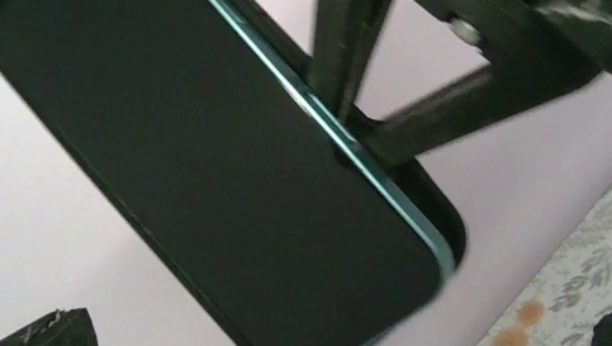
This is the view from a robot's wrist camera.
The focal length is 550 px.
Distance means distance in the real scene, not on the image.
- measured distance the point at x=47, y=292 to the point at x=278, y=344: 31.3 centimetres
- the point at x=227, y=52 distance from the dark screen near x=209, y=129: 2.2 centimetres
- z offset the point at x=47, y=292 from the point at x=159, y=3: 27.1 centimetres
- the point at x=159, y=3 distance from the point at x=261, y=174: 5.3 centimetres
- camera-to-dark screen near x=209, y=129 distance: 15.1 centimetres
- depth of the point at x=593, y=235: 55.6 centimetres
